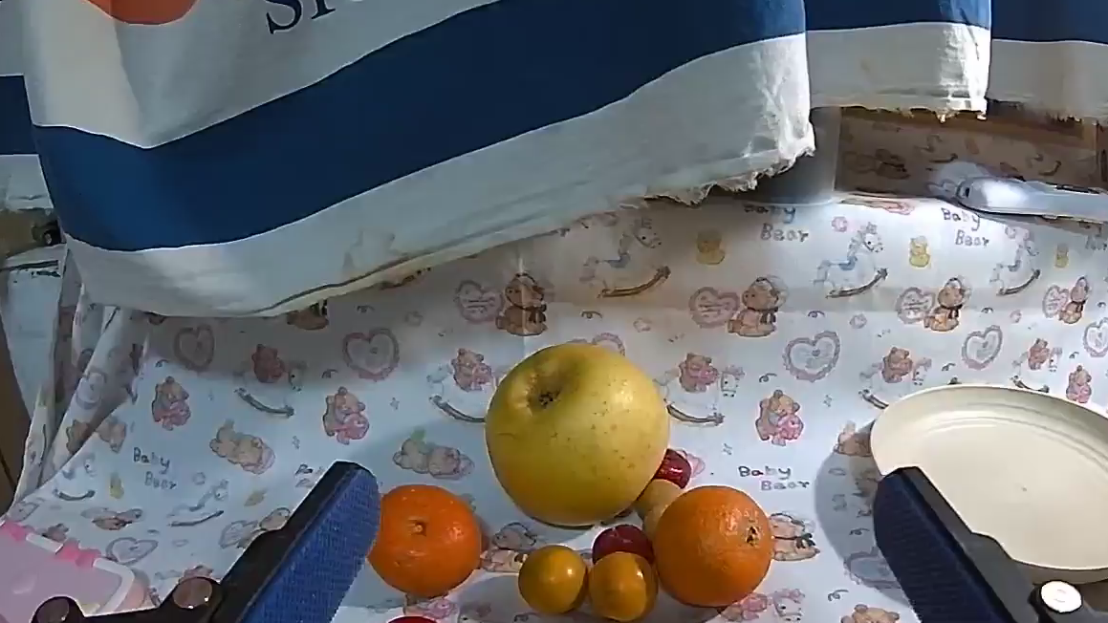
Would the gripper, opening to 190 mm, be wide enough for the large yellow apple located at (575,420)? Return JSON.
Answer: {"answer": true}
To reach the cream plate located at (1036,472), does the large yellow apple located at (575,420) need to go left or right, judging by the image? Return JSON.
Answer: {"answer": "right"}
